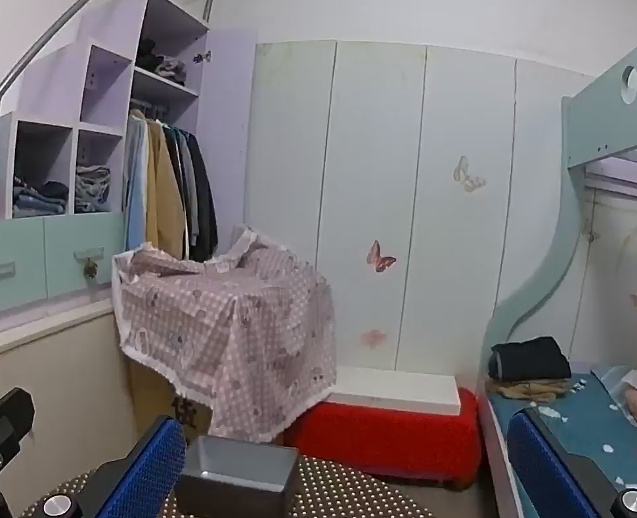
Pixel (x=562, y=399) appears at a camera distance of 1.31 m.
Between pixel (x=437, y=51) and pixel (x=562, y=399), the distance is 1.57 m.
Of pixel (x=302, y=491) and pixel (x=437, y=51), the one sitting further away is pixel (x=437, y=51).
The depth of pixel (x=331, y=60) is 1.72 m.
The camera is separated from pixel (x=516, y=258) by 1.59 m.
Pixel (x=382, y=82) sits 1.68 m from the camera.
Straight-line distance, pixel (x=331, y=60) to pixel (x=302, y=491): 1.75 m.
